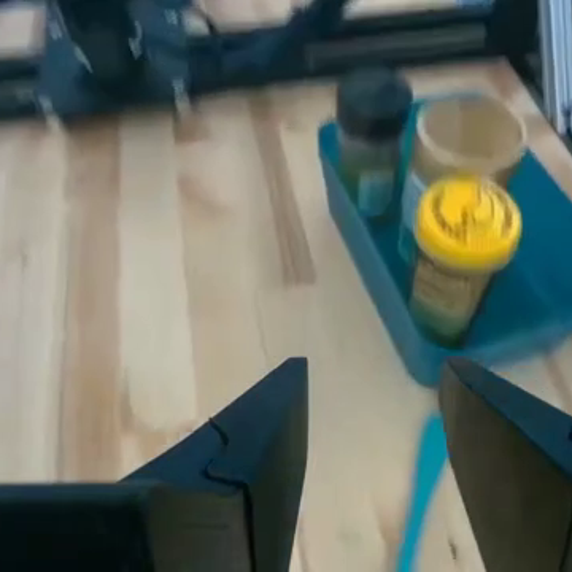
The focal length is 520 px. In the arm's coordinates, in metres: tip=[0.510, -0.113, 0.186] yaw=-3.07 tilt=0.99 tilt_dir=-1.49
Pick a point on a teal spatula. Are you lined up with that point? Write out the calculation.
Teal spatula: at (417, 486)
Where the gripper would land if lowered vertically: (362, 551)
Gap right in the image: about 0.030 m
Gap up in the image: about 0.031 m
Image right, in the arm's axes = (cos(yaw), sin(yaw)) = (cos(-3.07), sin(-3.07)) = (-0.997, -0.072)
Image up, in the arm's axes = (-sin(yaw), cos(yaw)) = (0.072, -0.997)
Move = gap right * image right + gap up * image up = 0.030 * (-0.997, -0.072) + 0.031 * (0.072, -0.997) = (-0.028, -0.033) m
New position = tip + move = (0.510, -0.113) + (-0.028, -0.033) = (0.482, -0.146) m
Length of the move = sqrt((-0.028)^2 + (-0.033)^2) = 0.043 m
Lined up (within 0.02 m)? 0.043 >= 0.02, so no
